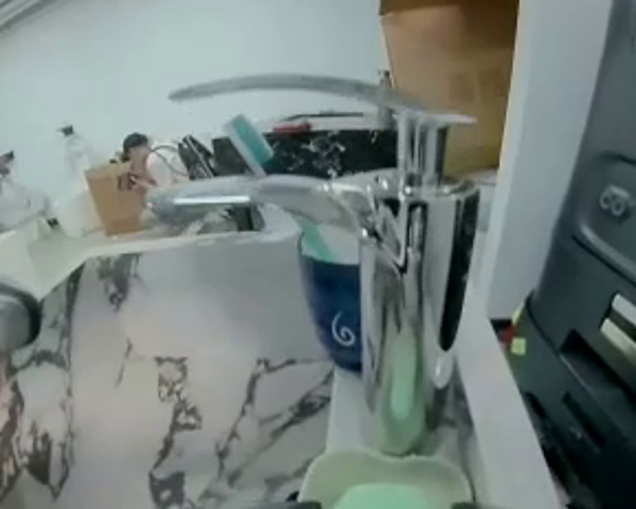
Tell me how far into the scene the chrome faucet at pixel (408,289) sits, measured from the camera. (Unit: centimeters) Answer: 11.3
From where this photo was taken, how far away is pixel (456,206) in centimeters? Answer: 10.2
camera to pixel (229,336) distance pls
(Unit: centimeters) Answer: 43.0
